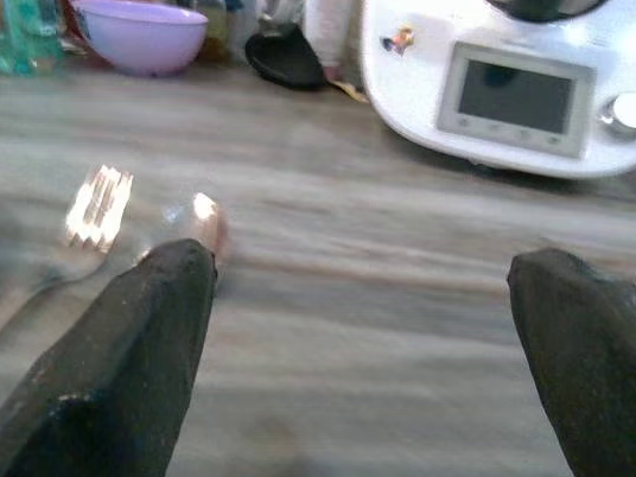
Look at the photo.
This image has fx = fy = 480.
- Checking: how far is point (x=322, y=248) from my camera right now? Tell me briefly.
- 24.7 cm, roughly.
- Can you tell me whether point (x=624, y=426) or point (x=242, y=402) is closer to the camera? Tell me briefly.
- Going with point (x=624, y=426).
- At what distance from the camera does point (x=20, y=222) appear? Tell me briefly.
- Close to 22.9 cm.
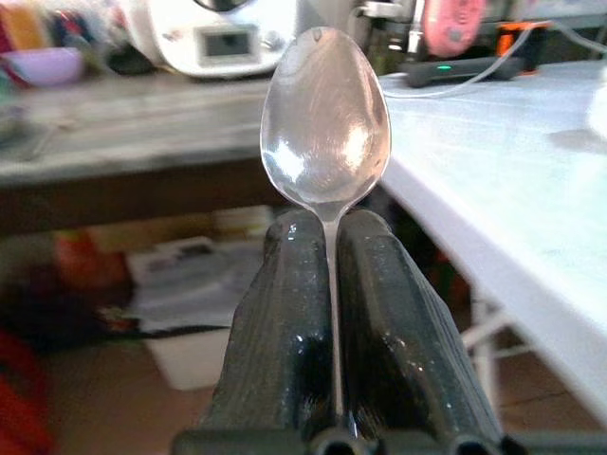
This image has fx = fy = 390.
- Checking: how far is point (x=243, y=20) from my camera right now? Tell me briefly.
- 72.2 cm, roughly.
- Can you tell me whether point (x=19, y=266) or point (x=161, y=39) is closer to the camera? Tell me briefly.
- Going with point (x=161, y=39).
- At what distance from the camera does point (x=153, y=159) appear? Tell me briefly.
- Close to 40.6 cm.
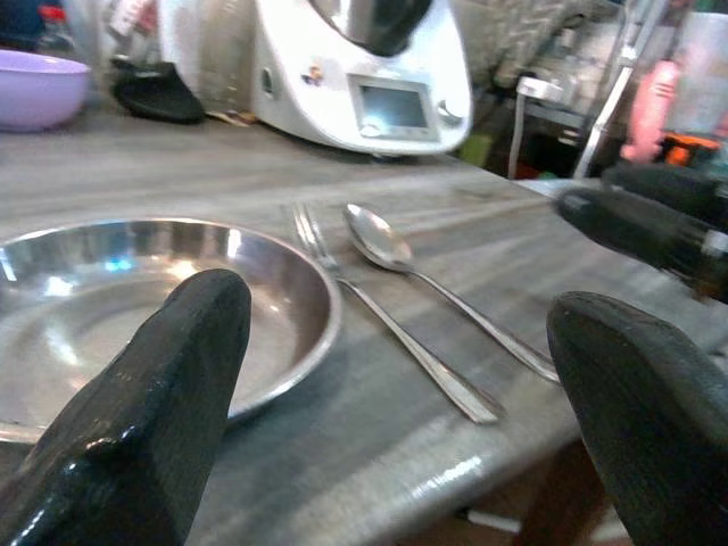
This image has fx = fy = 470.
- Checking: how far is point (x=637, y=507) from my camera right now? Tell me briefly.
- 7.1 cm, roughly.
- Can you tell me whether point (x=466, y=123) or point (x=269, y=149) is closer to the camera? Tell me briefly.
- Going with point (x=269, y=149).
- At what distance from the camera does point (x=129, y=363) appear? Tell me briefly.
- Close to 6.4 cm.
